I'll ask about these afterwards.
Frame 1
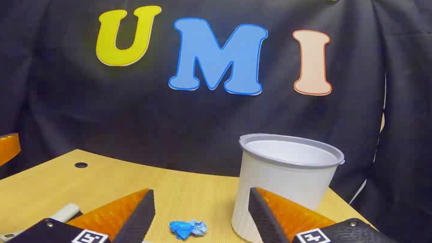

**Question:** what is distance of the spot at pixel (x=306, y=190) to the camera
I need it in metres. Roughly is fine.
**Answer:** 0.27 meters

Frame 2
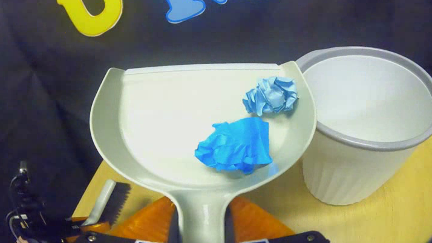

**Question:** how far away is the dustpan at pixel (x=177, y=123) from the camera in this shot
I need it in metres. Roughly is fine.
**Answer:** 0.17 meters

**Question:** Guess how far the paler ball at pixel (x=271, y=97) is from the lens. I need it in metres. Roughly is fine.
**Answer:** 0.16 meters

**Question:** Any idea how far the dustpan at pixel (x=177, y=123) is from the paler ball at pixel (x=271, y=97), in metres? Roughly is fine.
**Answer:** 0.09 meters

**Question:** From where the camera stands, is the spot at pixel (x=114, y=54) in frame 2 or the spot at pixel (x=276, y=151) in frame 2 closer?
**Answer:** The spot at pixel (x=276, y=151) in frame 2

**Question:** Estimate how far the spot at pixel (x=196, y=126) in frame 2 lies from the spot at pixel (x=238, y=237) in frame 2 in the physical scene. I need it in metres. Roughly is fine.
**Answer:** 0.11 meters

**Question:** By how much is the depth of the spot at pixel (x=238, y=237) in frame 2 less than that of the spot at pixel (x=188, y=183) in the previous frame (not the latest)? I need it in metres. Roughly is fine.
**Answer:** 0.50 meters

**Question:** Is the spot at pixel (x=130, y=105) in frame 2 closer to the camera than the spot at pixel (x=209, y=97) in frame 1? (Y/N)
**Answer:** Y

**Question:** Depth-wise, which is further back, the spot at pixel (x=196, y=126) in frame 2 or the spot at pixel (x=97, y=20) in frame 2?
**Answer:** The spot at pixel (x=97, y=20) in frame 2

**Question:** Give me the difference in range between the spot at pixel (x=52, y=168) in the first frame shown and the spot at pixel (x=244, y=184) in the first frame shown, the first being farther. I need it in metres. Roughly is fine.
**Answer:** 0.11 meters

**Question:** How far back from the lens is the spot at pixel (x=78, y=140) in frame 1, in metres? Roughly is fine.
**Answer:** 0.73 meters

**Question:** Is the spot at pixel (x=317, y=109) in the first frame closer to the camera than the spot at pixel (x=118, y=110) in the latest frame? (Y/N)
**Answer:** N

